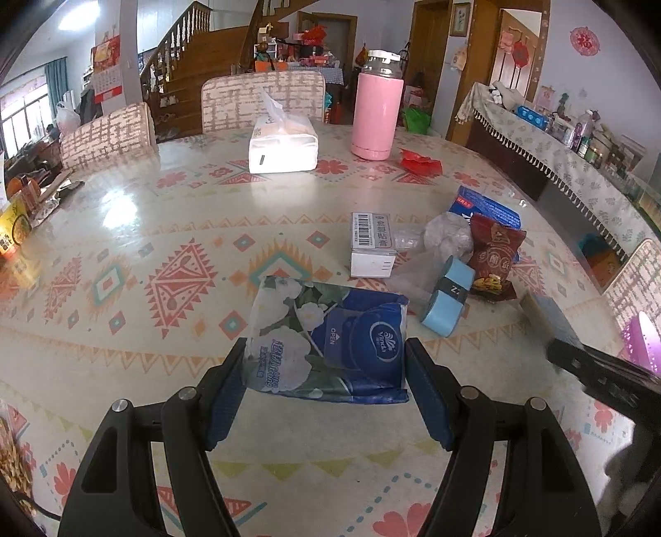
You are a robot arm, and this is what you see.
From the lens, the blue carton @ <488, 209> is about 10.3 inches away.
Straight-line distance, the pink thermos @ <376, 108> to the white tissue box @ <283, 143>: 5.9 inches.
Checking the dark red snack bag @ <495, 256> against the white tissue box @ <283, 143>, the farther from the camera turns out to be the white tissue box.
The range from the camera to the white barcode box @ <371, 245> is 7.5 inches.
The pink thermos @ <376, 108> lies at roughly 12.3 inches from the camera.
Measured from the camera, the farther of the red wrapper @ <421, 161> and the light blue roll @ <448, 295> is the red wrapper.
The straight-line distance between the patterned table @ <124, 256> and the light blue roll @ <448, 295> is 12.6 inches.
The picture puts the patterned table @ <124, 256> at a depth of 8.4 inches.
